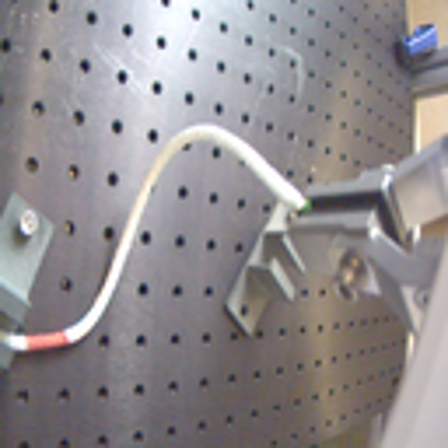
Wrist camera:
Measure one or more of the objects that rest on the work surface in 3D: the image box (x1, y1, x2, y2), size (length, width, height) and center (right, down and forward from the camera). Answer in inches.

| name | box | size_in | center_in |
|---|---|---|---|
| gray metal bracket | [228, 203, 304, 336] | [3.1, 1.4, 1.2] | [1.5, 1.0, 10.8] |

